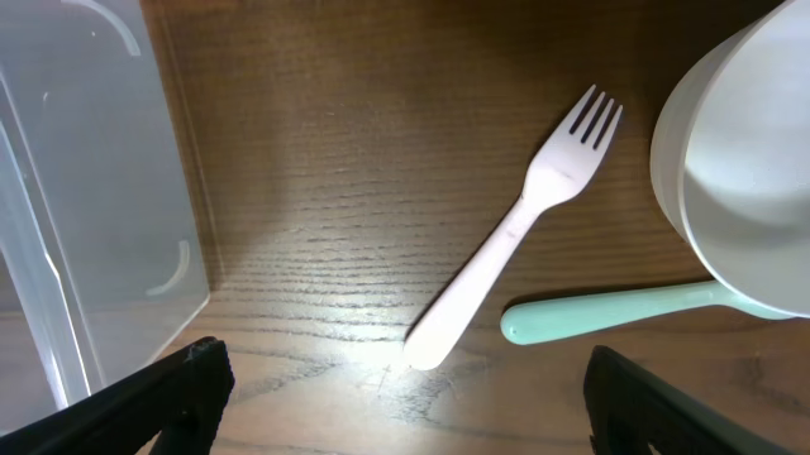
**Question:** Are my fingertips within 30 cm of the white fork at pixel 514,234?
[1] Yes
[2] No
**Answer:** 1

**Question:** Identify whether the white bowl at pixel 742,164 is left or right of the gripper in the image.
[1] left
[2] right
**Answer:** 2

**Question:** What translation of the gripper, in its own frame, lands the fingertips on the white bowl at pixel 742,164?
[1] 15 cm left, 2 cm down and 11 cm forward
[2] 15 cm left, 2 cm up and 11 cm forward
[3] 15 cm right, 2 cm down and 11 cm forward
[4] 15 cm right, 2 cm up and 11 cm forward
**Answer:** 4

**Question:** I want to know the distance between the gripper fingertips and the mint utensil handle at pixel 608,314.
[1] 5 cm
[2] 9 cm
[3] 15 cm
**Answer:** 3

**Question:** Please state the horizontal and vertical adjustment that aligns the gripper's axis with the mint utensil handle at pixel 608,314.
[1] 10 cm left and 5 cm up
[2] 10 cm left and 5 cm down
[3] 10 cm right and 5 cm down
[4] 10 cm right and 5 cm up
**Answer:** 3

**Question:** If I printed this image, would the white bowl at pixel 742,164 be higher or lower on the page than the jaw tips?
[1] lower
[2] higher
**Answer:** 2

